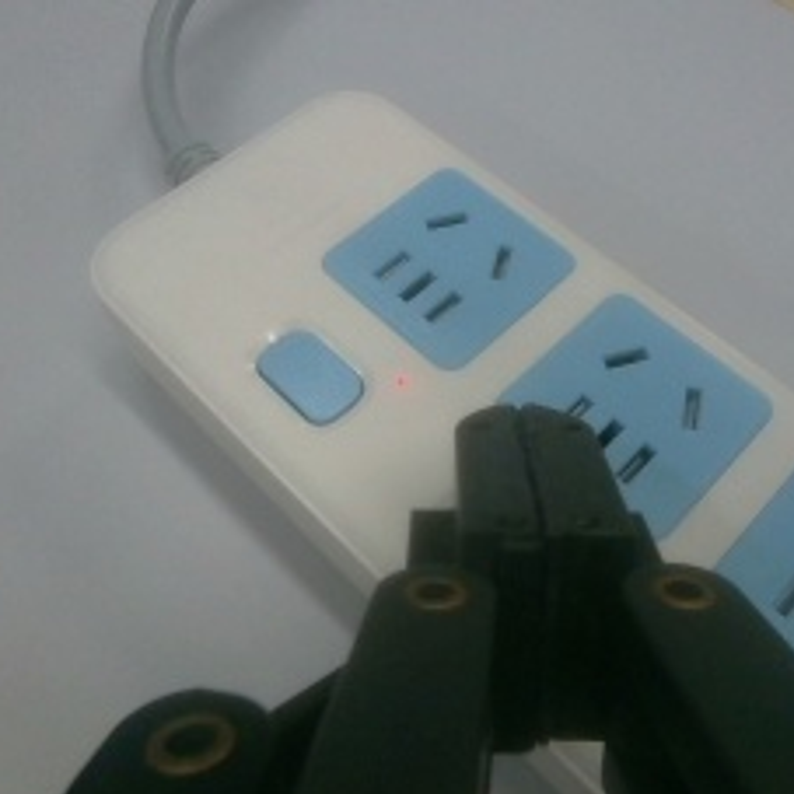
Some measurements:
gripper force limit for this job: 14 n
Width of the blue switch button at 309,379 please. Reply in plain English.
=> Just about 1.2 centimeters.
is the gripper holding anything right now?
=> no, it's not holding anything
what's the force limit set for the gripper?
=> 14 n
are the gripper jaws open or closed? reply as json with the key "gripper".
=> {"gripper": "closed"}
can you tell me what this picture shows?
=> a black robot gripper is over a white power strip with blue socket panels and a blue switch, lying on a pale grey surface.
